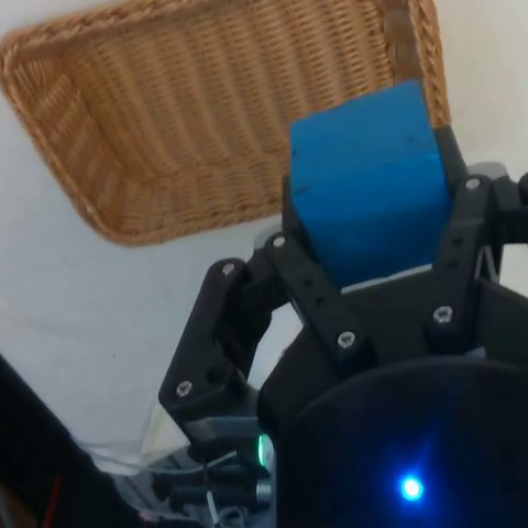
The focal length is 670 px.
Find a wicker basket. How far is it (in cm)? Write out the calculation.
Position in the image: (158, 105)
Edges: (37, 147), (440, 49)
Apparent span = √((440 - 37)² + (147 - 49)²) = 415 px
True span ≈ 29.7 cm
Distance from the camera = focal length × true span / apparent span = 670 × 29.7 / 415 = 47.9 cm
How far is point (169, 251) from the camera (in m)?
0.653
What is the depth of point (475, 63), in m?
0.520
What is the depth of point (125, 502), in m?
1.029
